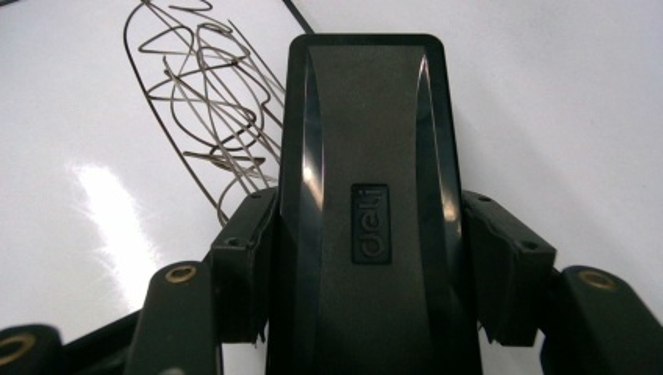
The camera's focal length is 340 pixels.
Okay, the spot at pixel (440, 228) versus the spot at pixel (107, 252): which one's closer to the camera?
the spot at pixel (440, 228)
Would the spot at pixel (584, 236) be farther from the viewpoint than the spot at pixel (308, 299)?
yes
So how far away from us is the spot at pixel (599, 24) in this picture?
approx. 159 millimetres
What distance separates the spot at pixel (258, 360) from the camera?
approx. 89 millimetres
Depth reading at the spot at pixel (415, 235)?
approx. 77 millimetres
